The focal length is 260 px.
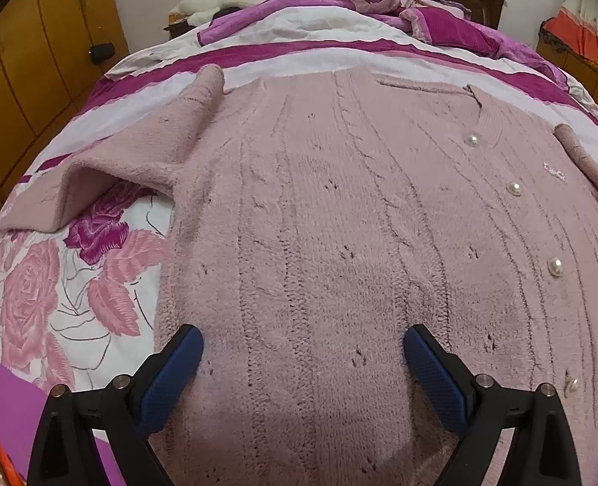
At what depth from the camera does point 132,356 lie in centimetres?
9.5

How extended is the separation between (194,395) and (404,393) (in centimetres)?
8.6

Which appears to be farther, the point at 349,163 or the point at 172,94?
the point at 172,94

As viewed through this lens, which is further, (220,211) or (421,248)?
(220,211)

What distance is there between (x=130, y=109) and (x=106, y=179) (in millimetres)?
188

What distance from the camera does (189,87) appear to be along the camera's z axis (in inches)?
6.87

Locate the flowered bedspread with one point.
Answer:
(30, 287)

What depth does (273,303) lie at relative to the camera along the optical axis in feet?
0.357

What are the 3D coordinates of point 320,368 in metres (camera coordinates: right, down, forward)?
(0.008, 0.049, 0.093)

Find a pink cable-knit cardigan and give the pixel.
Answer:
(345, 223)

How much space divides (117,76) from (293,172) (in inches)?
27.09

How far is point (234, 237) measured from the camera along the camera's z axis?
12.9 centimetres

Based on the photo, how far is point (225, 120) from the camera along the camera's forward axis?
20.4 centimetres

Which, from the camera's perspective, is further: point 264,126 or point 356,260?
point 264,126

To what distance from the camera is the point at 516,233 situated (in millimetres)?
117

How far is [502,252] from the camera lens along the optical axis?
11.1cm

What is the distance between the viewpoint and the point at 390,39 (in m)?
0.422

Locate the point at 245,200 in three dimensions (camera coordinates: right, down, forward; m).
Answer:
(-0.030, -0.024, 0.143)
